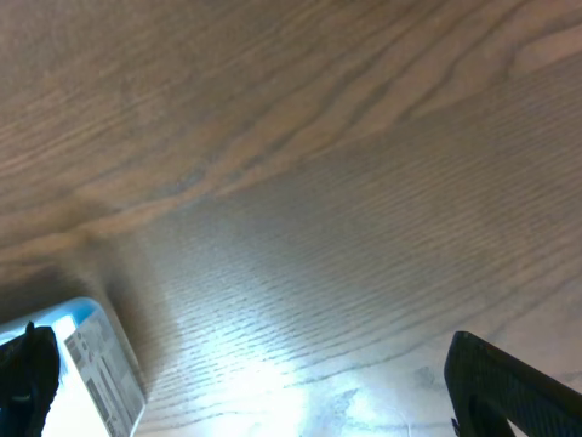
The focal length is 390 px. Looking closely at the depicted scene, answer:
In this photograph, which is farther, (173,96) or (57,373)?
(173,96)

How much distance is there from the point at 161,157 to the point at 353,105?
0.14 meters

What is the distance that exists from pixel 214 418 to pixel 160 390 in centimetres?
5.0

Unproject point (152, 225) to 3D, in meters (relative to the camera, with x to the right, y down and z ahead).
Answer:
(-0.107, 0.005, 0.295)

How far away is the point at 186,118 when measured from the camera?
0.926ft

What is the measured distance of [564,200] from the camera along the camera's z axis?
29.4 cm

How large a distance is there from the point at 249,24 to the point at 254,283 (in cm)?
18.8

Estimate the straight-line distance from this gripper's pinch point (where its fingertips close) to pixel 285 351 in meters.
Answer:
0.23

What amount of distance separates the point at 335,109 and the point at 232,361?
20.9 cm

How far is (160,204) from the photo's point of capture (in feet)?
0.96

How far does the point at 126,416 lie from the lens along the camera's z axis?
0.884ft

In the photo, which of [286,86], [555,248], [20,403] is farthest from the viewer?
[555,248]

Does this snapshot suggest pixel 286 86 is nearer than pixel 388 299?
Yes

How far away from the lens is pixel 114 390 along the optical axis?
265 millimetres

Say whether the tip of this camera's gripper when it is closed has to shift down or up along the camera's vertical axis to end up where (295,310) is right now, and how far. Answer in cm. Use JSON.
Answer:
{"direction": "down", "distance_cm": 3.6}

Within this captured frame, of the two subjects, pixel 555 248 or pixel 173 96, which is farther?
pixel 555 248

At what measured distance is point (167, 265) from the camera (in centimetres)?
30.1

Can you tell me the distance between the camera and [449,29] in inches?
10.80

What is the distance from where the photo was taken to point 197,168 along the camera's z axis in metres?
0.29

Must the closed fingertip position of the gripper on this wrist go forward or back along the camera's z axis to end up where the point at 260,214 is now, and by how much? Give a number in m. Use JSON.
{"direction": "forward", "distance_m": 0.200}

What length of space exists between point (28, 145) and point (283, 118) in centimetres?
19.7

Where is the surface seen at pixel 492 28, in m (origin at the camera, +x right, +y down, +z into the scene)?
(0.134, -0.127, 0.275)

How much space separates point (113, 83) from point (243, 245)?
154 mm

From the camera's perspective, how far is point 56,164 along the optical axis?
0.940 feet

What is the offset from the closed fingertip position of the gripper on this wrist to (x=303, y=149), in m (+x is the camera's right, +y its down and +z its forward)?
(0.018, -0.084, 0.192)

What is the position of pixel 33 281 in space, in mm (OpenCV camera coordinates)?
(-211, 51, 302)

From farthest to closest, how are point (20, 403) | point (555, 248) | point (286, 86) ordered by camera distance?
point (555, 248) → point (286, 86) → point (20, 403)
